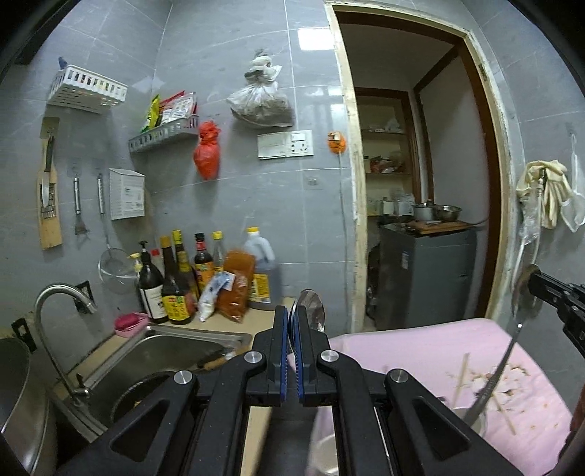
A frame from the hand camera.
**Question:** Given the table near x=438, y=348 and the sink near x=176, y=352, return the one farther from the camera.
**Answer:** sink

**Question:** If I'm looking through this camera, how far away is the bottles near x=176, y=282? [mm] Leave out the unit.
**Answer:** 598

**Question:** For this photo, is the doorway near x=420, y=183 or the spot at x=449, y=401 closer to the camera?
**Answer:** spot at x=449, y=401

**Question:** What distance is the spot at x=280, y=134 from the camera at? [mm] Leave out the unit.
**Answer:** 630

**Question:** camera distance: the spot at x=387, y=252 less than the spot at x=349, y=86? True or false?
**Answer:** False.

**Question:** Next: the spot at x=366, y=330 or the spot at x=446, y=271, which is closer to the camera?
**Answer:** spot at x=446, y=271

